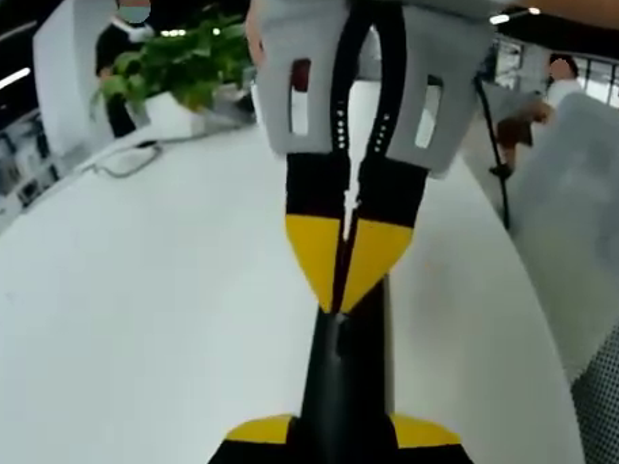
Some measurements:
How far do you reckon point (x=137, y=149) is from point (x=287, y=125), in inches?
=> 30.2
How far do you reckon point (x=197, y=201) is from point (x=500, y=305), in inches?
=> 12.4
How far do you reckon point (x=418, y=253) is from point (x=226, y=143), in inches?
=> 17.4
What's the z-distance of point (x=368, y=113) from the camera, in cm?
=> 61.0
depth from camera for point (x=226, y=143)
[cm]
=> 52.0
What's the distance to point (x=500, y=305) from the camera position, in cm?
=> 15.3
